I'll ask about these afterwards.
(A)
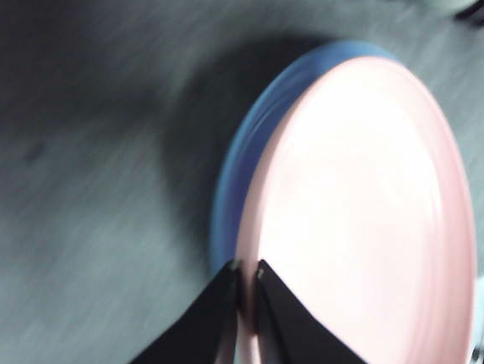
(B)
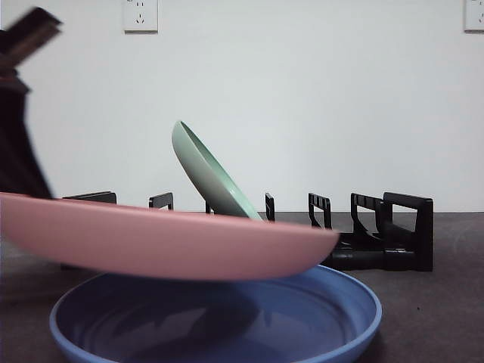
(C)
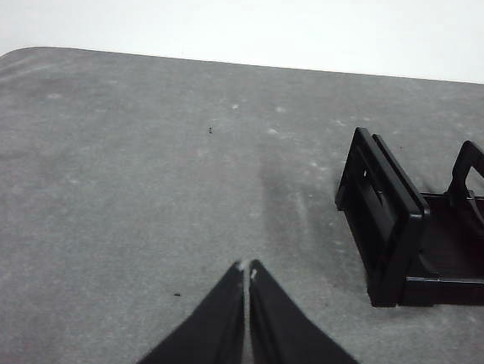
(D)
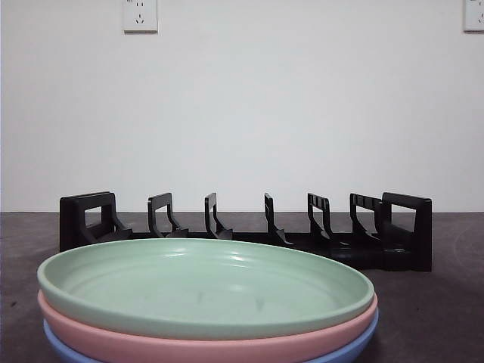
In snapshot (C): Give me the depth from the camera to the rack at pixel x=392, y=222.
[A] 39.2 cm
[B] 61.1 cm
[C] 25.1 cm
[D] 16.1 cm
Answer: C
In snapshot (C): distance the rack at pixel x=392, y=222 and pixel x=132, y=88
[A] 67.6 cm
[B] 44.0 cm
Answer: B
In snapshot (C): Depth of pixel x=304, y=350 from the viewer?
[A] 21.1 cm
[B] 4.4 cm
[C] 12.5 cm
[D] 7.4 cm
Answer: D
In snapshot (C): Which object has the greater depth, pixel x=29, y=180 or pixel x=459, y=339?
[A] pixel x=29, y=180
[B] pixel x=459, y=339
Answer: A
